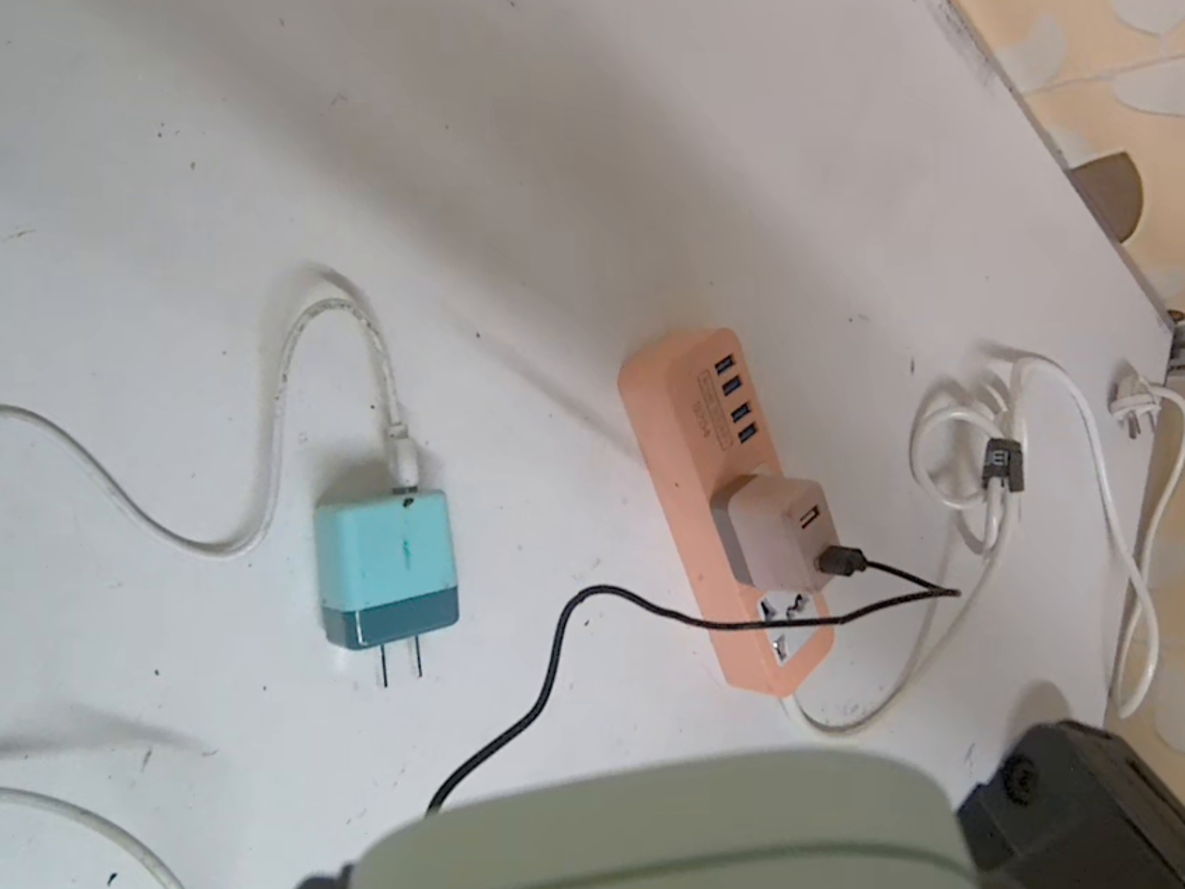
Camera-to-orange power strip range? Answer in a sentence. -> In this image, the depth of the orange power strip is roughly 393 millimetres.
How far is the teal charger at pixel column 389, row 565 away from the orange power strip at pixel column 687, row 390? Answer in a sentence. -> A straight line from the teal charger at pixel column 389, row 565 to the orange power strip at pixel column 687, row 390 would be 142 millimetres long.
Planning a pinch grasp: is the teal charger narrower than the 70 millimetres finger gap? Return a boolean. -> true
